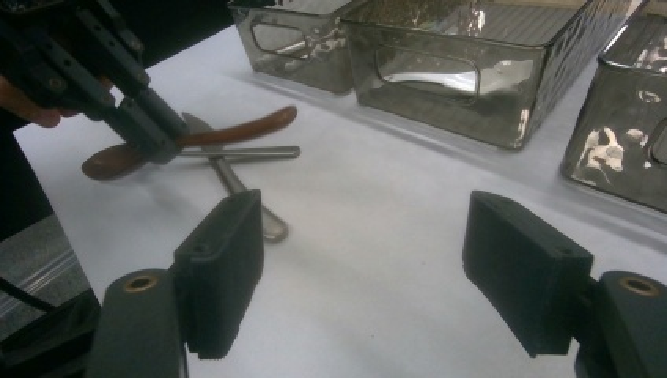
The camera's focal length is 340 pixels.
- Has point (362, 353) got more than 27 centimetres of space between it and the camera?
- No
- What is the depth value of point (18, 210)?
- 116 centimetres
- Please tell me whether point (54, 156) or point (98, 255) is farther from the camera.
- Point (54, 156)
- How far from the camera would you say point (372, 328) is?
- 18 centimetres
